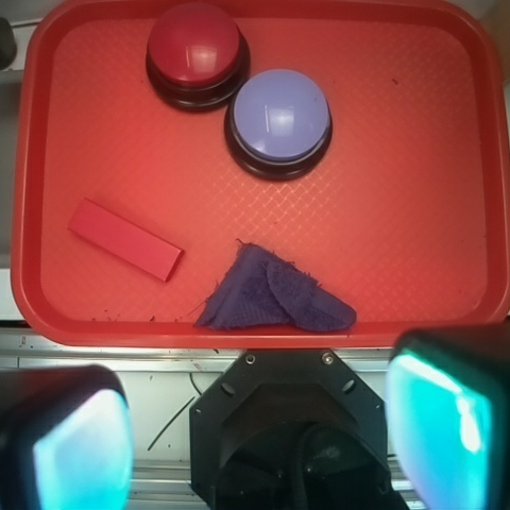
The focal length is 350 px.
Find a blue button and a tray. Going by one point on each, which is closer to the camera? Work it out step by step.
Blue button: pixel (281, 119), depth ≈ 25.6 cm
Tray: pixel (417, 213), depth ≈ 28.8 cm
Comparison: 25.6 < 28.8
Answer: blue button
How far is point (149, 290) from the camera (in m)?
0.281
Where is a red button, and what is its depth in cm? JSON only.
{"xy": [196, 51], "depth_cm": 25.7}
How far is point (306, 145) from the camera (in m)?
0.258
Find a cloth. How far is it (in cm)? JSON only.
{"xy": [278, 296], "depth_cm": 26.4}
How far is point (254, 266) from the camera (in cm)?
27.2
